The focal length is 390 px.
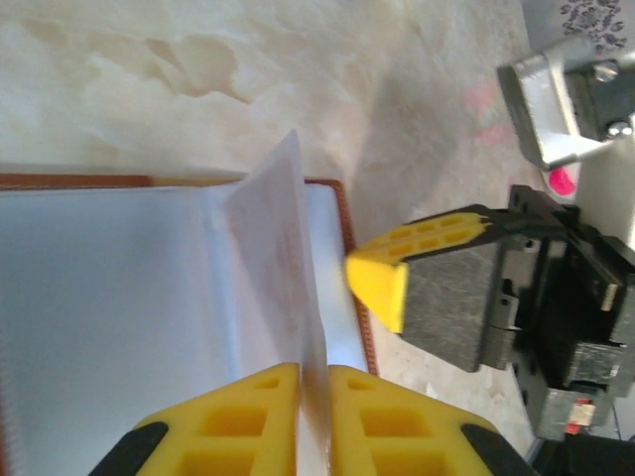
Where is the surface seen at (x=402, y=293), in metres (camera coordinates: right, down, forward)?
(0.036, 0.021, 0.156)

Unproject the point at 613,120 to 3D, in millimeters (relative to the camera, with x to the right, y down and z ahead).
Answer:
(96, -38, 122)

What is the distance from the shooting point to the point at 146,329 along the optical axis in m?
0.123

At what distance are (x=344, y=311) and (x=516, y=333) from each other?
0.071m

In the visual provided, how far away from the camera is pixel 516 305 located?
0.151 m

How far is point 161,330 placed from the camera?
0.415 feet

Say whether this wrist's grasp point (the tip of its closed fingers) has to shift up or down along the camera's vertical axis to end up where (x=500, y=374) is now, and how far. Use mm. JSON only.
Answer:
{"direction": "down", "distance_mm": 74}

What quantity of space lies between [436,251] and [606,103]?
0.071 metres

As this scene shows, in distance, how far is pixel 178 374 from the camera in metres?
0.128

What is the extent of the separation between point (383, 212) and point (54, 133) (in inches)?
6.55

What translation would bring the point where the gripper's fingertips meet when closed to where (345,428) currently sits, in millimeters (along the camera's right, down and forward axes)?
(5, -4, -31)

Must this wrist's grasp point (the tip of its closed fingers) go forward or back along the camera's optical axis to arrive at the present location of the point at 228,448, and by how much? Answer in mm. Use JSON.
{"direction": "back", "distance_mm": 36}

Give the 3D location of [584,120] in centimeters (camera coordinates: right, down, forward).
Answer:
(8.9, -3.9, 12.5)

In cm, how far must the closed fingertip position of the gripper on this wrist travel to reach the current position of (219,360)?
5.7

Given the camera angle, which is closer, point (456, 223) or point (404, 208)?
point (456, 223)

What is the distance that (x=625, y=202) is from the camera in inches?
5.44

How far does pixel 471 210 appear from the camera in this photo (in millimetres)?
180

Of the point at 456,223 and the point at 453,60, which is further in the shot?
the point at 453,60

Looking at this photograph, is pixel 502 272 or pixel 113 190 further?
pixel 502 272

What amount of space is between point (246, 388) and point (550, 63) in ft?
0.432

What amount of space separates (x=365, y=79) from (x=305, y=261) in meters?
0.170

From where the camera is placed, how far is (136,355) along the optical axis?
120mm

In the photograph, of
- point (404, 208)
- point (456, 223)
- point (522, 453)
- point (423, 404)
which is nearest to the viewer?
point (423, 404)

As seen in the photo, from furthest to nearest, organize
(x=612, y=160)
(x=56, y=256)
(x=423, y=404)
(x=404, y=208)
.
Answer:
(x=404, y=208) > (x=612, y=160) > (x=56, y=256) > (x=423, y=404)

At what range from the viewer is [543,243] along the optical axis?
0.464 feet

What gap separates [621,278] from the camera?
11.9 cm
